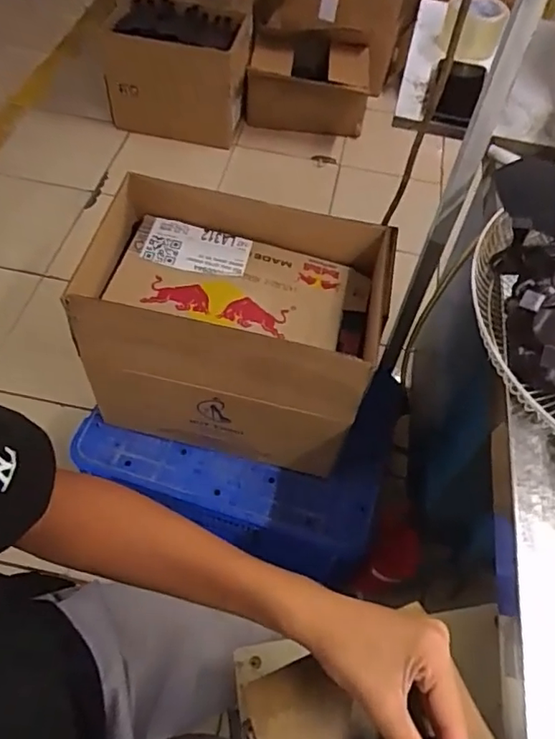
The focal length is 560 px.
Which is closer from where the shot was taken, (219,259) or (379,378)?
(219,259)

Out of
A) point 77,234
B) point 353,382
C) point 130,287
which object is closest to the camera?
point 353,382

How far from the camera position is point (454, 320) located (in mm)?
1086

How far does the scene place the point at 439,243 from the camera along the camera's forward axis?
0.917 meters

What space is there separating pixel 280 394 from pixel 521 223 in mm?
413

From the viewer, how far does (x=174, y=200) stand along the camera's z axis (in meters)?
0.954

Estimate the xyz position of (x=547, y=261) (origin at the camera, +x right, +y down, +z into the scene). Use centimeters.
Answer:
(29.2, -11.6, 60.8)

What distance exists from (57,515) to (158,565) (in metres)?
0.092

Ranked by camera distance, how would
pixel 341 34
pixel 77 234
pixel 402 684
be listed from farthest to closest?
pixel 341 34
pixel 77 234
pixel 402 684

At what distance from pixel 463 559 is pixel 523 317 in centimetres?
64.6

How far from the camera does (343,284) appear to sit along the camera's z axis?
37.91 inches

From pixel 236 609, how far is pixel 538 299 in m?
0.379

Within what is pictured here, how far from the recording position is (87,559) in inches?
17.55

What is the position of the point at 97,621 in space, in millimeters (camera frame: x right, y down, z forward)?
(-176, 246, 549)

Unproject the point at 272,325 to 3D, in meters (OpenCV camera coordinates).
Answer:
(-0.008, -0.072, 0.906)

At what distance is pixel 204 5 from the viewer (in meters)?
2.092

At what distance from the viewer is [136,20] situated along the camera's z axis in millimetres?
1926

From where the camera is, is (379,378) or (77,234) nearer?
(379,378)

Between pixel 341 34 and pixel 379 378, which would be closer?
pixel 379 378

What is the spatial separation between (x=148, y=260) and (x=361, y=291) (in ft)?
1.208

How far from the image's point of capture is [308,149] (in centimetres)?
211.6

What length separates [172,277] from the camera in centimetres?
93.7

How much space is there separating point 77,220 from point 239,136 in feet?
2.167
